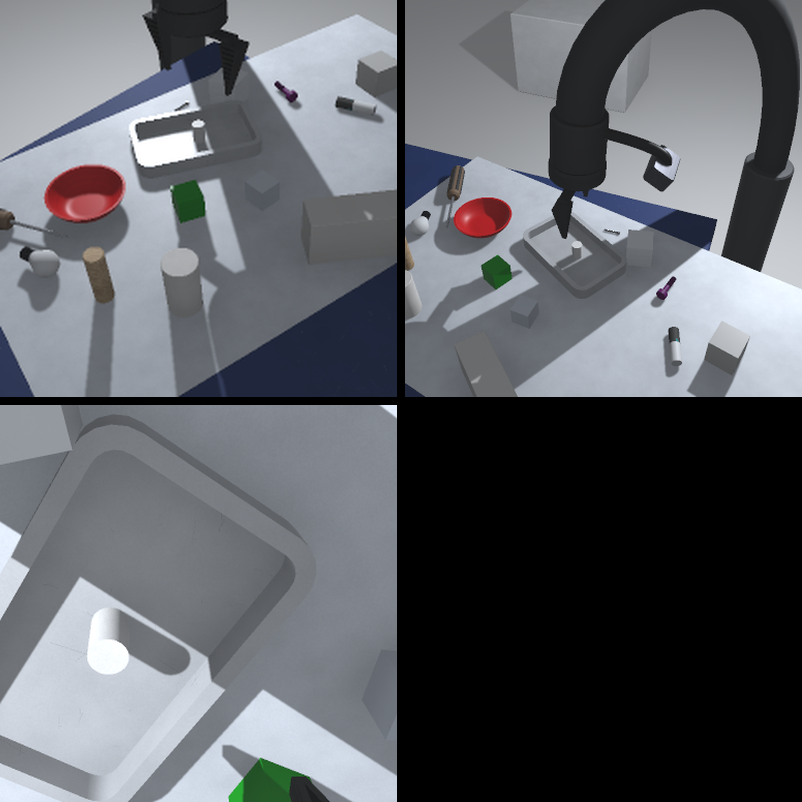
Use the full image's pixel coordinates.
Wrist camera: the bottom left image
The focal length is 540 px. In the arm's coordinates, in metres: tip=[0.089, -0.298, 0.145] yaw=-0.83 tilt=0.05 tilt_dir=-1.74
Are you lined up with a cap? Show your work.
Cap: pixel (109, 641)
Going straight down, the gripper lands at: (121, 655)
Gap right in the image ≈ -0.005 m
Gap up in the image ≈ 0.007 m
Image right, in the arm's axes = (cos(yaw), sin(yaw)) = (cos(-0.83), sin(-0.83)) = (0.675, -0.738)
Image up, in the arm's axes = (-sin(yaw), cos(yaw)) = (0.738, 0.675)
Move = gap right · image right + gap up · image up = -0.005 · (0.675, -0.738) + 0.007 · (0.738, 0.675) = (0.002, 0.008) m
New position = tip + move = (0.089, -0.298) + (0.002, 0.008) = (0.091, -0.290) m
Length of the move = √(0.002² + 0.008²) = 0.008 m
Lined up (within 0.02 m)? 0.008 < 0.02, so yes
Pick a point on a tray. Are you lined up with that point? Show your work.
Tray: pixel (142, 570)
Going straight down, the gripper lands at: (121, 655)
Gap right in the image ≈ 0.008 m
Gap up in the image ≈ 0.022 m
Image right, in the arm's axes = (cos(yaw), sin(yaw)) = (cos(-0.83), sin(-0.83)) = (0.675, -0.738)
Image up, in the arm's axes = (-sin(yaw), cos(yaw)) = (0.738, 0.675)
Move = gap right · image right + gap up · image up = 0.008 · (0.675, -0.738) + 0.022 · (0.738, 0.675) = (0.022, 0.009) m
New position = tip + move = (0.089, -0.298) + (0.022, 0.009) = (0.111, -0.289) m
Length of the move = √(0.022² + 0.009²) = 0.024 m
Lined up (within 0.02 m)? 0.024 ≥ 0.02, so no
